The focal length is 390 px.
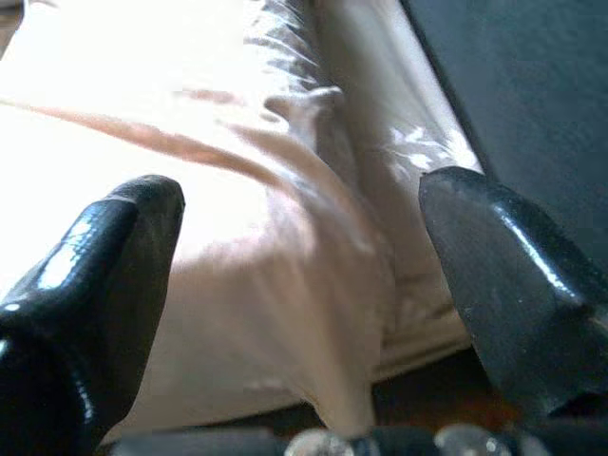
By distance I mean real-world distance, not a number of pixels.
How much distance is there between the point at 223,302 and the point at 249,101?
14.9 cm

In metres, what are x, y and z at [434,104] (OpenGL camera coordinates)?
(0.160, 0.142, -0.463)

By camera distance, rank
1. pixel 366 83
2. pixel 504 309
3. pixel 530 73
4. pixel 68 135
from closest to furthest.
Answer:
pixel 504 309
pixel 530 73
pixel 68 135
pixel 366 83

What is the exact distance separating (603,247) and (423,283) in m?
0.14

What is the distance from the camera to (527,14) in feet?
0.88

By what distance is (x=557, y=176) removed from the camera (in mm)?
263

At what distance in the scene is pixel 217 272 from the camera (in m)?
0.23

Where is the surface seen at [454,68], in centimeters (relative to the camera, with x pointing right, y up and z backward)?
(15.9, 16.0, -39.9)

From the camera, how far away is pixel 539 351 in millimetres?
61

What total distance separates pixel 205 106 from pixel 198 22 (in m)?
0.14

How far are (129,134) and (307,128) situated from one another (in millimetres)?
145

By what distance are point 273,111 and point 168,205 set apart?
204 mm

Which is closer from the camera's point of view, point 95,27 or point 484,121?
point 484,121

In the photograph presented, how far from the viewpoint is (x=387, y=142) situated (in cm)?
44.2

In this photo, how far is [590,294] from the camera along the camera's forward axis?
54mm

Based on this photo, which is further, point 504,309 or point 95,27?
point 95,27

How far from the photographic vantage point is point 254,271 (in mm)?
234

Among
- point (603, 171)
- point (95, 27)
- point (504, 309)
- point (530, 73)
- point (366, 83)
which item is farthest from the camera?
point (366, 83)

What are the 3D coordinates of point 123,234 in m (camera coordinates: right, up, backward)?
(-0.030, -0.002, -0.065)

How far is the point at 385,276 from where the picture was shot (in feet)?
0.93

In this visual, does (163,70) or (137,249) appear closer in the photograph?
(137,249)

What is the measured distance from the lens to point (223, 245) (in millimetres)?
234

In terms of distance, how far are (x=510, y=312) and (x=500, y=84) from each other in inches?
12.18
